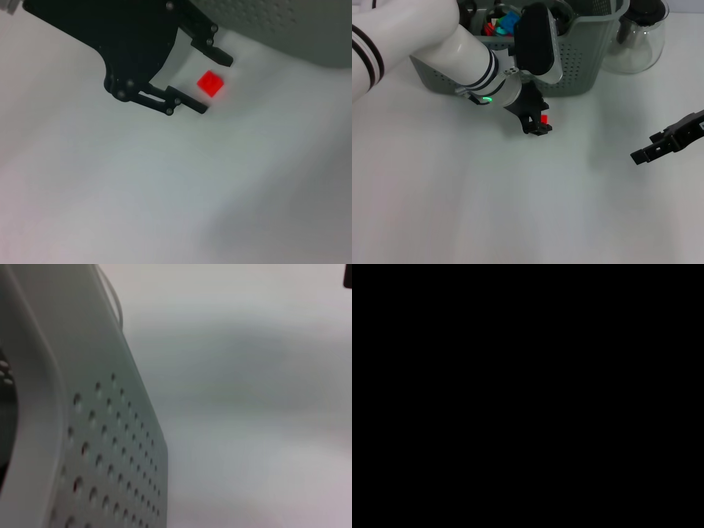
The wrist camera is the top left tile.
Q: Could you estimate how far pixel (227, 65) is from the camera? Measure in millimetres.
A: ~307 mm.
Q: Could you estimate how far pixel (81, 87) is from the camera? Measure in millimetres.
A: ~377 mm.
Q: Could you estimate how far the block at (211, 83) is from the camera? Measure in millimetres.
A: ~302 mm.
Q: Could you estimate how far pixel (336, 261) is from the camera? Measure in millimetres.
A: ~227 mm.
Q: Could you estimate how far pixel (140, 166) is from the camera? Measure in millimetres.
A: ~313 mm.
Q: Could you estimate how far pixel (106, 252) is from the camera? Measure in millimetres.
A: ~297 mm.
